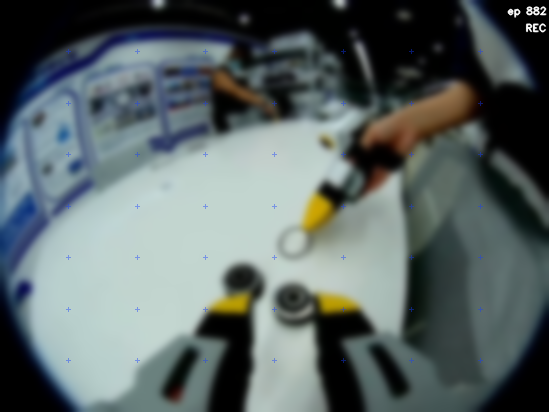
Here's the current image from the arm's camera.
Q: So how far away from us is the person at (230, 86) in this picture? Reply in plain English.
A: Approximately 46.8 inches.
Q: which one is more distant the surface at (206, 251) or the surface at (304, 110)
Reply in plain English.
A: It would be the surface at (304, 110).
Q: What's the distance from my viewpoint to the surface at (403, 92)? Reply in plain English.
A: Around 152.0 inches.
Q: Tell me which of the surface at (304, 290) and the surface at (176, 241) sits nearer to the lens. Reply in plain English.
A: That would be the surface at (304, 290).
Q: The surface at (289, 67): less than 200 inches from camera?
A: Yes
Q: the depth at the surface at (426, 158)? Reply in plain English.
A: About 10.5 inches.
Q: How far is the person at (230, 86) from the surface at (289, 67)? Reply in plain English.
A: ~52.7 inches
